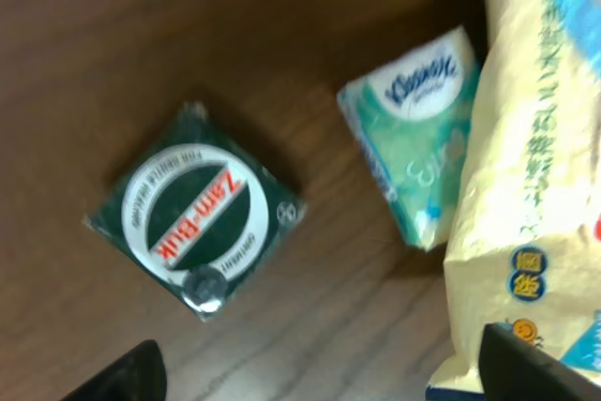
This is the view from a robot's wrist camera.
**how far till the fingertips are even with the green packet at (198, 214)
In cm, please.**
approx. 7.2 cm

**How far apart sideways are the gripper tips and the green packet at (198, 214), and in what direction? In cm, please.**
left by 4.5 cm

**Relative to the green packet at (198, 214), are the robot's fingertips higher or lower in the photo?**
lower

